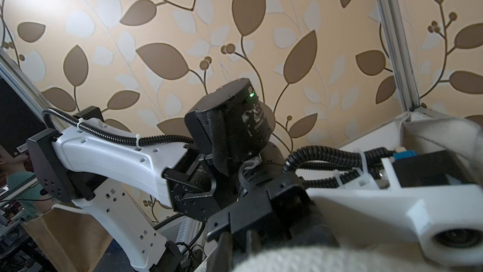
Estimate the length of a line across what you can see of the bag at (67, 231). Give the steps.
Actual span: about 23.8 cm
Edge pixels: (50, 210), (95, 267)
Span in pixels = sqrt((95 - 50)^2 + (267 - 210)^2) = 73 px
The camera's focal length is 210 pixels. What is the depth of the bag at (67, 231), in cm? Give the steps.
Distance from the camera = focal length * actual span / span in pixels = 210 * 23.8 / 73 = 68.5 cm
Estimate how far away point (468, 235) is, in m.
0.098
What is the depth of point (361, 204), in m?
0.121
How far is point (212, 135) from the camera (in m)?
0.182
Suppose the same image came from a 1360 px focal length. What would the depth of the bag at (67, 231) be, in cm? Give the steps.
Distance from the camera = focal length * actual span / span in pixels = 1360 * 23.8 / 73 = 443.4 cm
